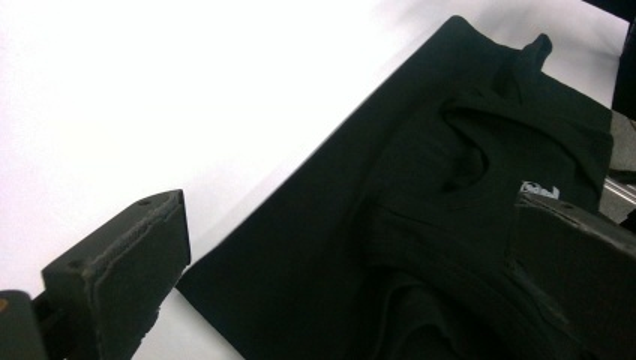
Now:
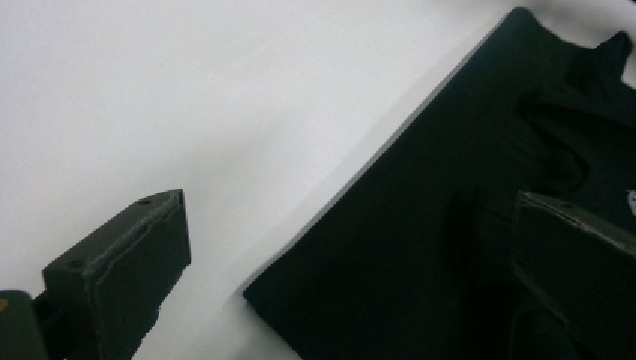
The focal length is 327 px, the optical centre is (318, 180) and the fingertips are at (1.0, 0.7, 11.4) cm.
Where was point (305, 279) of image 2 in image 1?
[227, 271]
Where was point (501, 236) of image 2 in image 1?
[390, 227]
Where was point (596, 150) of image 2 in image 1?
[501, 147]
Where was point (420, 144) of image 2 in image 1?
[344, 149]
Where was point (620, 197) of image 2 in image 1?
[512, 188]
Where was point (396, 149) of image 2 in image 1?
[322, 154]
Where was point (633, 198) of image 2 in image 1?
[523, 188]
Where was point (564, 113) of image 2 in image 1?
[479, 114]
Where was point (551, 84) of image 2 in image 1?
[470, 89]
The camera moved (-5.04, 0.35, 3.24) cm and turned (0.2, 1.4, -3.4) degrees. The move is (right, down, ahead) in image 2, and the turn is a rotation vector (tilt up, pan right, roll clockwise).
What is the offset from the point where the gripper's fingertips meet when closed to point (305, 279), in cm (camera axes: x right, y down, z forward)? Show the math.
Match in image 1: (227, 271)
Lens distortion: small
Corrected for the turn = (227, 271) rotated by (-0.2, -1.4, 3.4) degrees = (213, 267)
Disparity in x = 213 - 305 = -92 px
Pixels from centre = 213 - 318 = -105 px
Depth = (focal length × move right - pixels from centre × move ahead) / disparity = (327 × (-5.04) - (-105) × 3.24) / (-92) = (-1648.08 - (-340.2)) / (-92) = -1307.88 / (-92) = 14.2 cm
Right of the camera = (x - centre x) × depth / focal length = (305 - 318) × 14.2 / 327 = -0.6 cm
Down from the camera = (y - centre y) × depth / focal length = (279 - 180) × 14.2 / 327 = 4.3 cm
Offset = (right, down, depth) - fingertips = (-0.6, 4.3, 14.2) - (1.0, 0.7, 11.4) = (-1.6, 3.6, 2.8) cm
Between the fingers? no
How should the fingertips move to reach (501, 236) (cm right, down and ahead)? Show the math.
Match in image 1: (390, 227)
Lens distortion: small
Corrected for the turn = (390, 227) rotated by (-0.2, -1.4, 3.4) degrees = (379, 232)
Disparity in x = 379 - 501 = -122 px
Pixels from centre = 379 - 318 = 61 px
Depth = (focal length × move right - pixels from centre × move ahead) / disparity = (327 × (-5.04) - 61 × 3.24) / (-122) = (-1648.08 - 197.64) / (-122) = -1845.72 / (-122) = 15.1 cm
Right of the camera = (x - centre x) × depth / focal length = (501 - 318) × 15.1 / 327 = 8.5 cm
Down from the camera = (y - centre y) × depth / focal length = (236 - 180) × 15.1 / 327 = 2.6 cm
Offset = (right, down, depth) - fingertips = (8.5, 2.6, 15.1) - (1.0, 0.7, 11.4) = (7.5, 1.9, 3.7) cm
Between the fingers? no
